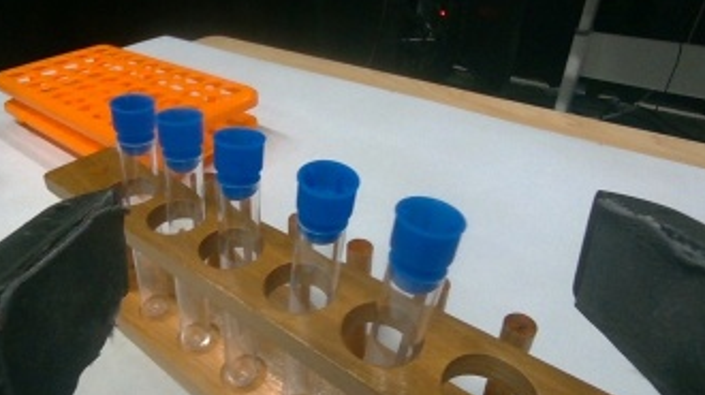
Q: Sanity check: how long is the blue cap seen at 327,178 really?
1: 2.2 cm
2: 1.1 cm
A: 1
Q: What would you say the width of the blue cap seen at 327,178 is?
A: 1.4 cm
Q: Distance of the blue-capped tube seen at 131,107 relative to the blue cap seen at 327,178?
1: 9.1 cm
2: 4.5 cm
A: 1
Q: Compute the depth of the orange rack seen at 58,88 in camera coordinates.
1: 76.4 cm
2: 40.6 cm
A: 2
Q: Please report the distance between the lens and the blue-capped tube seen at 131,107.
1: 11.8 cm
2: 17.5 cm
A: 2
